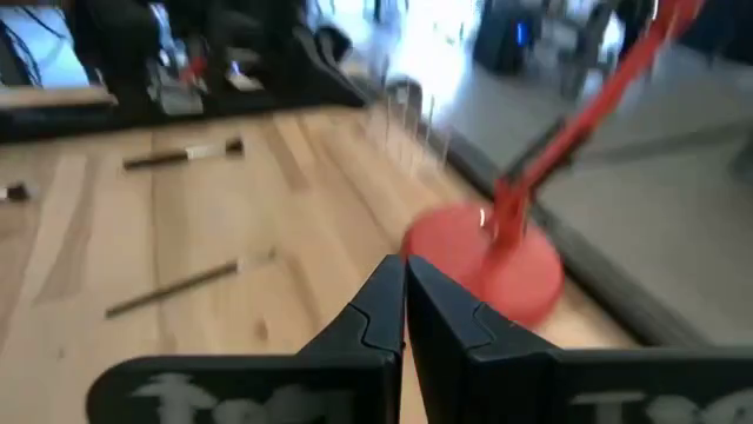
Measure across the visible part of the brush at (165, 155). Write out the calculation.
Actual size ≈ 13.9 cm
Edges: (123, 162), (243, 145)
Apparent size = √((243 − 123)² + (162 − 145)²) = 121 px
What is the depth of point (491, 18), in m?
3.106
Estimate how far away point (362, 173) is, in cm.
47.6
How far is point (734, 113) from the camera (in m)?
2.965
